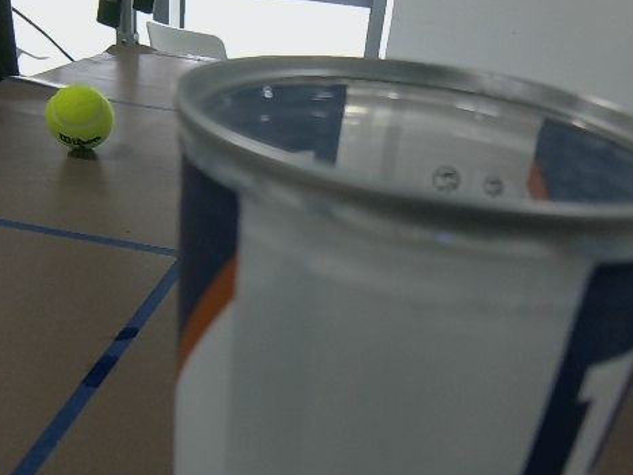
How far away does the surface at (599,421) sit from the point where this was shot? Round it. Tell me briefly.

Roughly 0.10 metres.

How far away does the surface at (432,394) sit from the point where this was shot? Round it. Tell me briefly.

Roughly 0.10 metres.

How far away does the surface at (296,81) sit from the point where this was shot? Round it. Tell me briefly.

Roughly 0.15 metres.

How far away does the surface at (122,364) sit from the point where this was shot? Round it. Tell me briefly.

Roughly 0.36 metres.

